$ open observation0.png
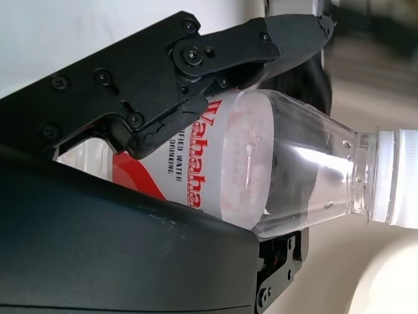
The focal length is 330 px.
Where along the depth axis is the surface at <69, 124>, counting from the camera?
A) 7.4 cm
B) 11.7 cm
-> A)
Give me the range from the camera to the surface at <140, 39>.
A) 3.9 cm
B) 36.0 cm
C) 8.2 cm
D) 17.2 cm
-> C)
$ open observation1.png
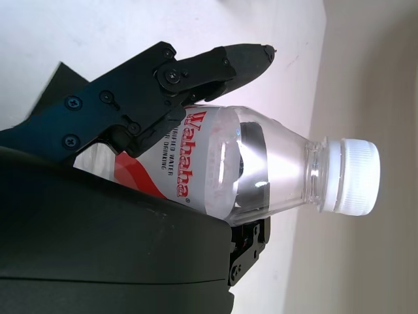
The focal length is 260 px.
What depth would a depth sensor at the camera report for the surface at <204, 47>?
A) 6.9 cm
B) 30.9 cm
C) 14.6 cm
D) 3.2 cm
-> B)
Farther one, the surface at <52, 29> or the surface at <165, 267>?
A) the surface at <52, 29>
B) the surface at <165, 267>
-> A)
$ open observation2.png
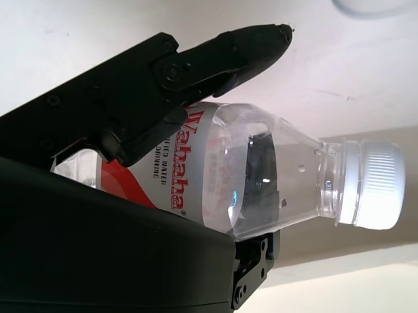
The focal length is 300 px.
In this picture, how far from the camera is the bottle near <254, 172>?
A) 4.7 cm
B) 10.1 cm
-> B)
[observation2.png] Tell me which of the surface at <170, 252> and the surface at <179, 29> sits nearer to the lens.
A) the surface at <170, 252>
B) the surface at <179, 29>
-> A)
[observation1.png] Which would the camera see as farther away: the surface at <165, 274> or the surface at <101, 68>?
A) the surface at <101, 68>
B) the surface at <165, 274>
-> A)
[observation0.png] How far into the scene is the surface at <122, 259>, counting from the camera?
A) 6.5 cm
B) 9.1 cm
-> A)
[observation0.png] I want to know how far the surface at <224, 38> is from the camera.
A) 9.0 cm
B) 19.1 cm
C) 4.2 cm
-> A)
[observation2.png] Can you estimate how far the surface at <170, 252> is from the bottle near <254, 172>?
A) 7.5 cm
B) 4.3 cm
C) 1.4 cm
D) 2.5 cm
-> B)
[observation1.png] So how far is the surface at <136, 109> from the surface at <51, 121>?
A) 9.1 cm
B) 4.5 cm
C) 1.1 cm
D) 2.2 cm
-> D)
